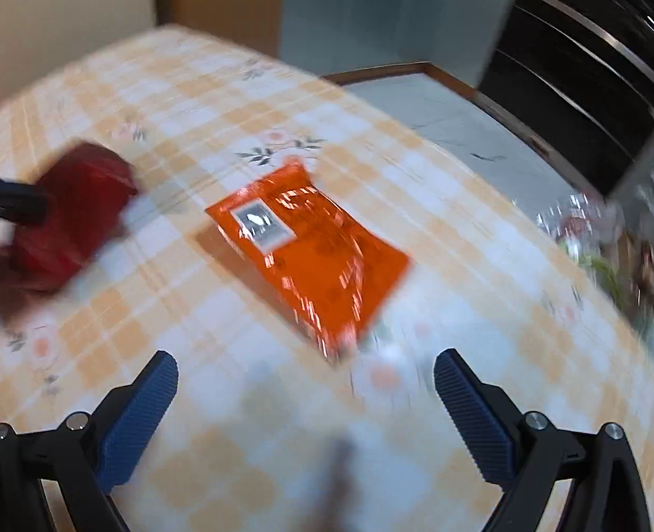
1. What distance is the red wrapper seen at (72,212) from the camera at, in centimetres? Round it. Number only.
15
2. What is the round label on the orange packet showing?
The label isn't round; it is a four-sided patch with a pale border and a grey centre.
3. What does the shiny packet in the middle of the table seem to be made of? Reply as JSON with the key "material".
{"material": "plastic"}
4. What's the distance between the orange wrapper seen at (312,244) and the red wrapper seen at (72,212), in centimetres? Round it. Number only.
15
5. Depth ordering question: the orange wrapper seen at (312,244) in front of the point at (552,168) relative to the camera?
yes
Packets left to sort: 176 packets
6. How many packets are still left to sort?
There are 176 packets left to sort.
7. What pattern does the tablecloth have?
It has a checked pattern with flowers printed on it.
